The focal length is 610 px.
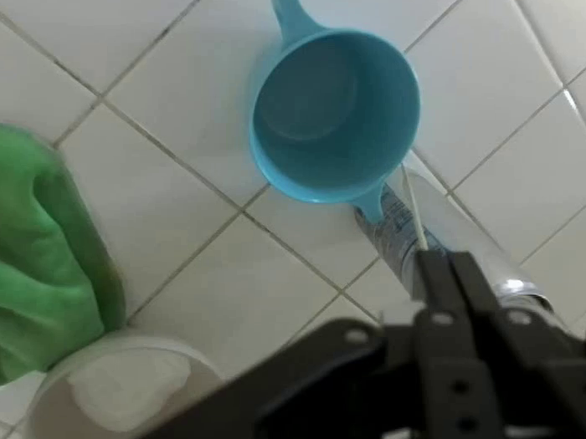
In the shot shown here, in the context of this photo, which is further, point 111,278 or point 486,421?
point 111,278

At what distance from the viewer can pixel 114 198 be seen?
0.38 m

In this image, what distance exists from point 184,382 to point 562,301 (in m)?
0.34

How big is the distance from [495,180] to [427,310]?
0.35m

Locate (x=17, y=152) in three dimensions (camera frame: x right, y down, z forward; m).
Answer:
(-0.148, -0.036, 0.343)

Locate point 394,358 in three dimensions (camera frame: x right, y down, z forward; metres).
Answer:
(0.021, 0.028, 0.122)

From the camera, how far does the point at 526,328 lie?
0.12 m

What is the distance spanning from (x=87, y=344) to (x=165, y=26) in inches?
8.03

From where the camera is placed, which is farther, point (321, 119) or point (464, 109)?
point (464, 109)

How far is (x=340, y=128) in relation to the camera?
39.1 cm

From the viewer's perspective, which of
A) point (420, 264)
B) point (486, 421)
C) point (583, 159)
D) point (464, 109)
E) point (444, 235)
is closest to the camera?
point (486, 421)

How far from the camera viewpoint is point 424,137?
0.42 meters

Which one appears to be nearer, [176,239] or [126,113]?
[126,113]

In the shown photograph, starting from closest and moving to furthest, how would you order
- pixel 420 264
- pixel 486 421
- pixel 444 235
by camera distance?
pixel 486 421 < pixel 420 264 < pixel 444 235

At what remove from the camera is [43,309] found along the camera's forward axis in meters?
0.37

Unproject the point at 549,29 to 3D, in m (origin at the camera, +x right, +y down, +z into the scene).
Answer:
(0.174, -0.129, 0.404)

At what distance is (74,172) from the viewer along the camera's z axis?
1.212 feet

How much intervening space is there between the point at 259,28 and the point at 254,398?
0.29m

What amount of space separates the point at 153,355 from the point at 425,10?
28.9 centimetres

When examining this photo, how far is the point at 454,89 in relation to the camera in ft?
1.34

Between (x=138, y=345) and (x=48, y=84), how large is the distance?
0.17 meters

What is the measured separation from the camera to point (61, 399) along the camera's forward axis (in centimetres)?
41.4

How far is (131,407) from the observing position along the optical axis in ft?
1.46
